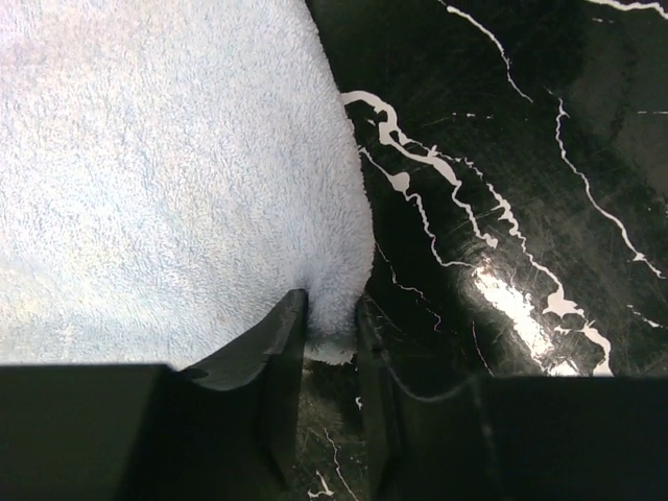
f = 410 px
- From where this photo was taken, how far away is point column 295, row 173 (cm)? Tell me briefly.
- The camera is separated from point column 295, row 173 by 14.1 cm.
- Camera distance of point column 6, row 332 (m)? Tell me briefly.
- Relative to the camera, point column 6, row 332 sits at a depth of 0.165 m.
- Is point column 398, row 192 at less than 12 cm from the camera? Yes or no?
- no
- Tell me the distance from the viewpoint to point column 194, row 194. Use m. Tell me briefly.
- The range from the camera to point column 194, row 194 is 0.148 m.
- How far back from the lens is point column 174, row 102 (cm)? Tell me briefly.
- The camera sees point column 174, row 102 at a depth of 15.0 cm.
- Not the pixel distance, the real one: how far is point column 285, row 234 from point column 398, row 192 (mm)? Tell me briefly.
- The real-world distance between point column 285, row 234 and point column 398, row 192 is approximately 44 mm.
